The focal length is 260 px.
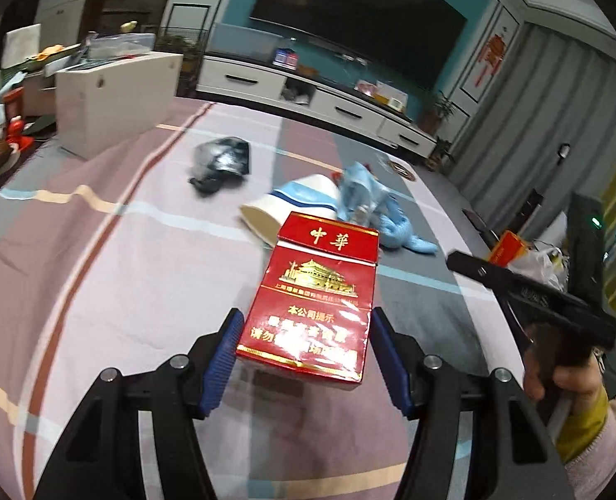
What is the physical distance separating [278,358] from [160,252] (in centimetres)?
15.1

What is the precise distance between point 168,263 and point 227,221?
0.08m

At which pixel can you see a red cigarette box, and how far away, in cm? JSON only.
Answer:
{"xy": [316, 298], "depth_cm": 11.4}

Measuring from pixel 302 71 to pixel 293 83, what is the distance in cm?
11.4

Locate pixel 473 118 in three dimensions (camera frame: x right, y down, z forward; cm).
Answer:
(180.2, -142.4, 205.9)

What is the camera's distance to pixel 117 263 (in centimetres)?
16.4

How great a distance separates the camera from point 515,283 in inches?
5.05

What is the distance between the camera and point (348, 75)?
1752 millimetres

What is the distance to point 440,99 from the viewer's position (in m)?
1.90

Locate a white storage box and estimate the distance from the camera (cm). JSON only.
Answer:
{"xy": [112, 103], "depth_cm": 20.5}

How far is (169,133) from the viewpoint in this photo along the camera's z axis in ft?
1.04

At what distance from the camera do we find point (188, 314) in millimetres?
166

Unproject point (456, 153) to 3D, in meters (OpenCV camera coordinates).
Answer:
(1.679, -1.085, 2.375)

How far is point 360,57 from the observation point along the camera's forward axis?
162.0 cm

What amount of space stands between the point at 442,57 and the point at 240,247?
2.54 metres

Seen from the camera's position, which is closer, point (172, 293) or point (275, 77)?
point (172, 293)

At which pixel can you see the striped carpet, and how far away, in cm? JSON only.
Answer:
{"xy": [108, 273], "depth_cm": 15.5}

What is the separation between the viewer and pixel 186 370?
6.7 centimetres

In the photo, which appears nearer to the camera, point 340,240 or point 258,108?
point 340,240

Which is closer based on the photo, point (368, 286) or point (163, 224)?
point (368, 286)
